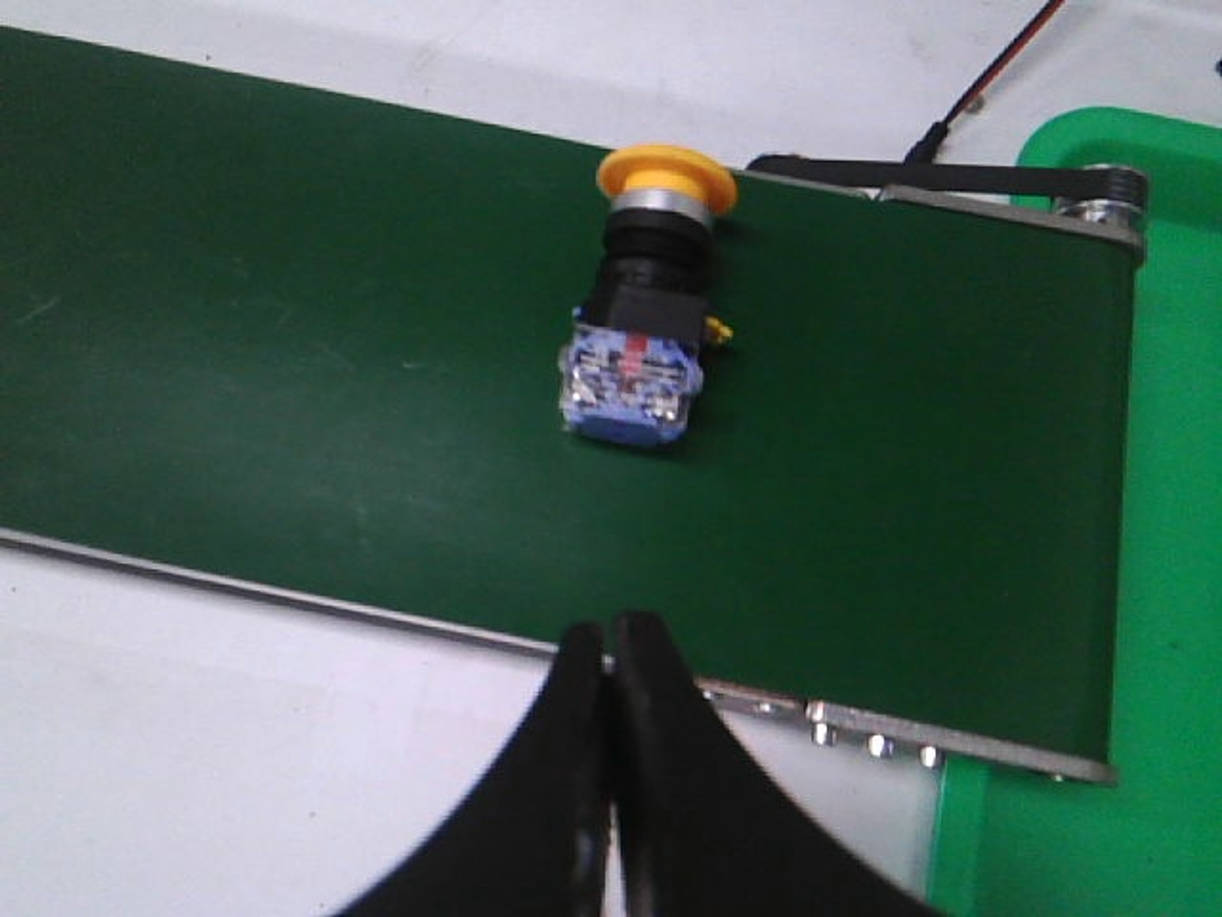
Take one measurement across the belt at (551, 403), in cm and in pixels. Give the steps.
Physical span ≈ 14.3 cm
Edge pixels: (510, 631), (598, 152)
Apparent span = √((598 − 510)² + (631 − 152)²) = 487 px
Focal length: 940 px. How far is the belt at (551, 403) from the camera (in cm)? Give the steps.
Distance = focal length × physical span / apparent span = 940 × 14.3 / 487 = 27.6 cm
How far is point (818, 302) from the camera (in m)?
0.272
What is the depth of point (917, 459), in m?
0.261
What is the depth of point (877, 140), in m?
0.367
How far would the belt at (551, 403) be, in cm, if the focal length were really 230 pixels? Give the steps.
Distance = focal length × physical span / apparent span = 230 × 14.3 / 487 = 6.8 cm
